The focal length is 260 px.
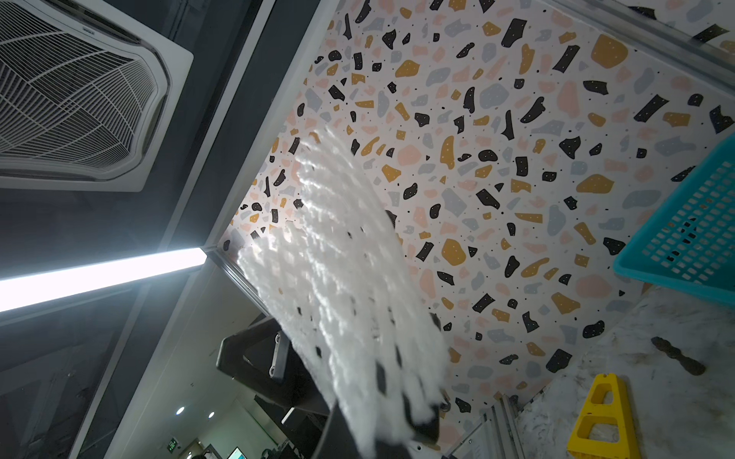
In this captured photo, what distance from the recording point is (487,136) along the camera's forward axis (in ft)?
2.032

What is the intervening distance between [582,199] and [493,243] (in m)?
0.197

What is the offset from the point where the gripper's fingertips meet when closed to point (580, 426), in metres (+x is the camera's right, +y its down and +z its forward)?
(0.344, 0.242, 0.310)

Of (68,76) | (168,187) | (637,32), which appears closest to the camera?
(637,32)

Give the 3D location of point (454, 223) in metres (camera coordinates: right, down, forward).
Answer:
(0.235, -0.011, 0.659)

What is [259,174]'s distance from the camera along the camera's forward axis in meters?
0.853

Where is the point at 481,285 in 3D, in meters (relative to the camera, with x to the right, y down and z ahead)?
(0.299, 0.133, 0.643)

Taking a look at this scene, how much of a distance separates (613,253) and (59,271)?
115.1cm

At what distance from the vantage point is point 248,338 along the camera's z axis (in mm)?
153

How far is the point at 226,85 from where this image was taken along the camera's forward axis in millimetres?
1777

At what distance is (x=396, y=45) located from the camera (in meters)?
0.675

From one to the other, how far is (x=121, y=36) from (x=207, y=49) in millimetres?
518

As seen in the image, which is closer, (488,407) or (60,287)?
(60,287)

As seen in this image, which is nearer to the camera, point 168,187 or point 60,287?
point 60,287

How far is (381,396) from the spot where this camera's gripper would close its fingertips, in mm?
23

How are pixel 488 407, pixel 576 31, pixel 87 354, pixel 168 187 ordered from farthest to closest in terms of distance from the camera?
1. pixel 87 354
2. pixel 168 187
3. pixel 488 407
4. pixel 576 31

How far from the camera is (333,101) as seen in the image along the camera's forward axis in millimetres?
752

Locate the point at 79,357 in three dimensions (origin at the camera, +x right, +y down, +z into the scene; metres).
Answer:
(-2.675, 1.141, 2.431)

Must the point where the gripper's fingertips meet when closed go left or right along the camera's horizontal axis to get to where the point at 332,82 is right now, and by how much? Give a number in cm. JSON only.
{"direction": "left", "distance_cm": 8.6}

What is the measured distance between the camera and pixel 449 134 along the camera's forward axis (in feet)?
2.130

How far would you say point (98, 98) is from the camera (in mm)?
1288

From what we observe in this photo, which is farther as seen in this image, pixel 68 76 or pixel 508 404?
pixel 68 76

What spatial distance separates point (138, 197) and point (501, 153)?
7.556 ft

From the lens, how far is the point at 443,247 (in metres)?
0.672

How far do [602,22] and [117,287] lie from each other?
3.840ft

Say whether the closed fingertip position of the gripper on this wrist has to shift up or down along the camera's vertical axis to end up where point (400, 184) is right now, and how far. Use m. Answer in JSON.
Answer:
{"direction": "up", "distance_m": 0.160}

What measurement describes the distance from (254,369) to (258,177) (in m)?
0.788
